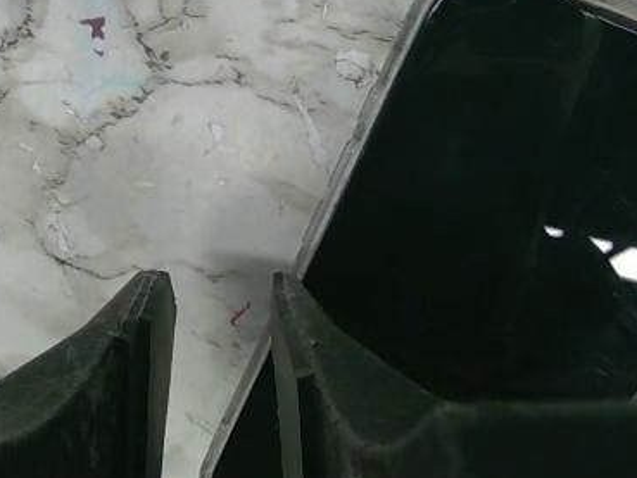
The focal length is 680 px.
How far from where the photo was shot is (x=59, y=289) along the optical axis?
18.0cm

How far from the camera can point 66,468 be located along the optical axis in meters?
0.063

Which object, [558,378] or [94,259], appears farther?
[94,259]

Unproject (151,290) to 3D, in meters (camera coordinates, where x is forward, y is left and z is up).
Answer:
(0.126, 0.032, -0.010)

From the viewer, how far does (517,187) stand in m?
0.136

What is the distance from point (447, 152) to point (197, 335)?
8.0 cm

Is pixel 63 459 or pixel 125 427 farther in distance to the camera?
pixel 125 427

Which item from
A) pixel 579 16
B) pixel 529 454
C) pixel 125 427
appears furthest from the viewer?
pixel 579 16

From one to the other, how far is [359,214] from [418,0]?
0.150 ft

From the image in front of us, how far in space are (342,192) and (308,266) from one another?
2.0 centimetres

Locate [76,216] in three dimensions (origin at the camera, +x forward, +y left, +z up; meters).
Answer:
(0.171, 0.063, 0.006)

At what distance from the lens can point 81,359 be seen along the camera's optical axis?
0.303 ft

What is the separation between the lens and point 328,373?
0.090m

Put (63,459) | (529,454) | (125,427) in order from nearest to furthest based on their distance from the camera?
1. (529,454)
2. (63,459)
3. (125,427)

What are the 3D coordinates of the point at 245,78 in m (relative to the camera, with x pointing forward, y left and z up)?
(0.150, 0.016, 0.036)

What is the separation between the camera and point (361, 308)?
154mm

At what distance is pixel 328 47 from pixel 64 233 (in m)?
0.085

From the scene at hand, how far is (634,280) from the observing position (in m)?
0.137

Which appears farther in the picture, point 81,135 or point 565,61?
point 81,135

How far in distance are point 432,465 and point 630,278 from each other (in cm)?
11.5

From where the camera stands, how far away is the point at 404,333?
153mm

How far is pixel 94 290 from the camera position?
0.582 feet
